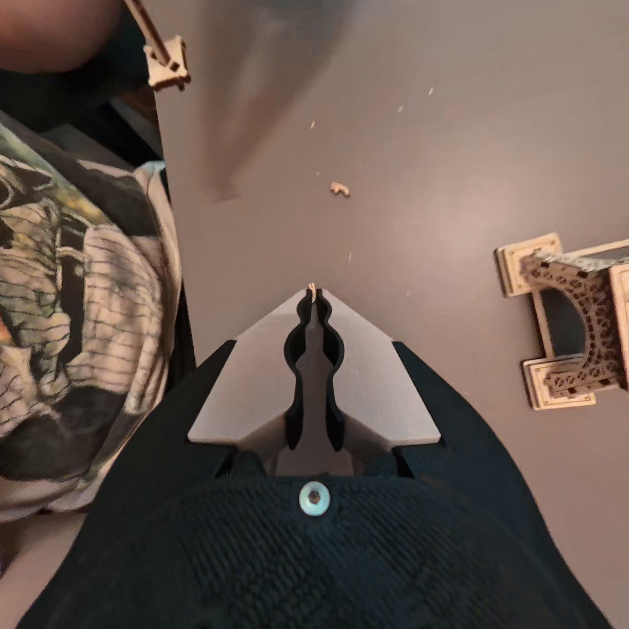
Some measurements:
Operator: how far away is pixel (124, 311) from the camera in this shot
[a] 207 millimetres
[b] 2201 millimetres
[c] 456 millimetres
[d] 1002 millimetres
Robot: a
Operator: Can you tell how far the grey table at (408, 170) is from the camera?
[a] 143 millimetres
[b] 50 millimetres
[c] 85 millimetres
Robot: a
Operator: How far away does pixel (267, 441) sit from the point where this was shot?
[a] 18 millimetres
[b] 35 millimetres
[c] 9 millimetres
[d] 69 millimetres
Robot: d
